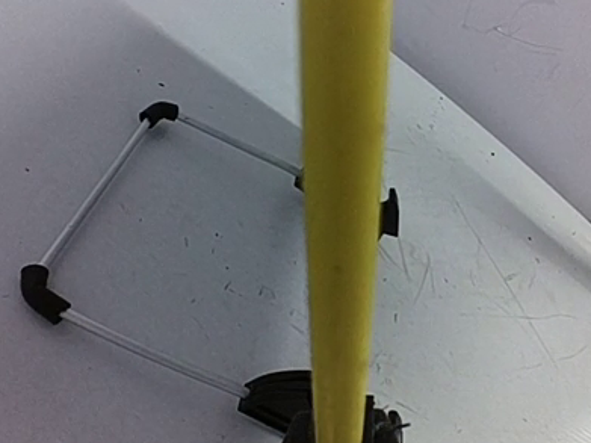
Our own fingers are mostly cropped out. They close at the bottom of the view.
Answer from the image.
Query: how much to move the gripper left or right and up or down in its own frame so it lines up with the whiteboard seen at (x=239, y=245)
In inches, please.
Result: Left 2.2 in, down 2.6 in
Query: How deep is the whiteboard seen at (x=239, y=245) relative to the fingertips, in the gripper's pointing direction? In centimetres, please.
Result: 16.2 cm
